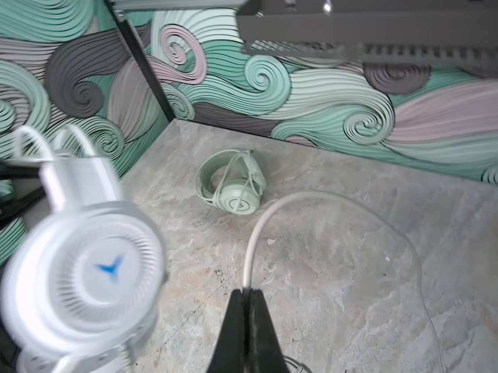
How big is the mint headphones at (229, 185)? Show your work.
Actual size ≈ 16.5 cm
Endpoints: (221, 209), (241, 150)
Size in pixels = √((241 − 221)² + (209 − 150)²) = 62 px
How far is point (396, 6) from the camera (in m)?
0.368
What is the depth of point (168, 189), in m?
0.711
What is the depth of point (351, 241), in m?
0.514
